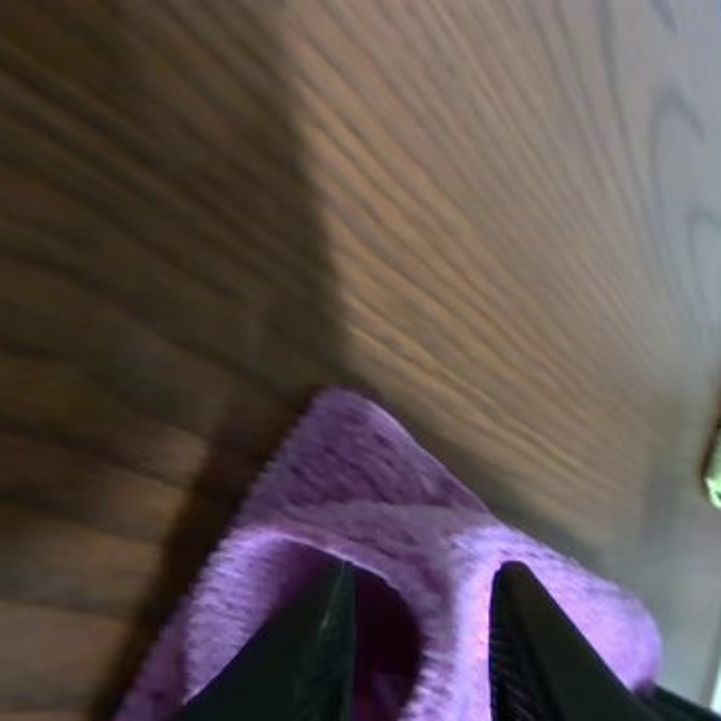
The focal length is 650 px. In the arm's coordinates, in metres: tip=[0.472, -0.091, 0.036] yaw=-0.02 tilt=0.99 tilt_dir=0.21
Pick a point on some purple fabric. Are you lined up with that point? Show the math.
Purple fabric: pixel (357, 499)
Going straight down, the gripper lands at: (201, 504)
Offset right in the picture ~ 0.033 m
Offset up in the picture ~ -0.010 m
Picture right, in the arm's axes = (cos(yaw), sin(yaw)) = (cos(-0.02), sin(-0.02)) = (1.000, -0.020)
Picture up, in the arm's axes = (-sin(yaw), cos(yaw)) = (0.020, 1.000)
Move = offset right * picture right + offset up * picture up = 0.033 * (1.000, -0.020) + (-0.010) * (0.020, 1.000) = (0.033, -0.011) m
Target = tip + move = (0.472, -0.091) + (0.033, -0.011) = (0.505, -0.102) m
Length of the move = sqrt(0.033**2 + (-0.011)**2) = 0.035 m
Lined up (within 0.02 m)? 0.035 >= 0.02, so no
